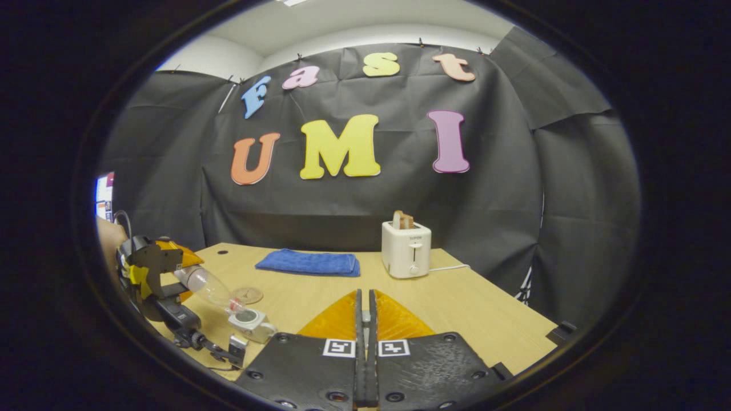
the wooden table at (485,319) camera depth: 10 in
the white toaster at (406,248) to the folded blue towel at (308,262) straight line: 14 in
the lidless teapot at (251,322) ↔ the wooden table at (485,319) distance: 17 in
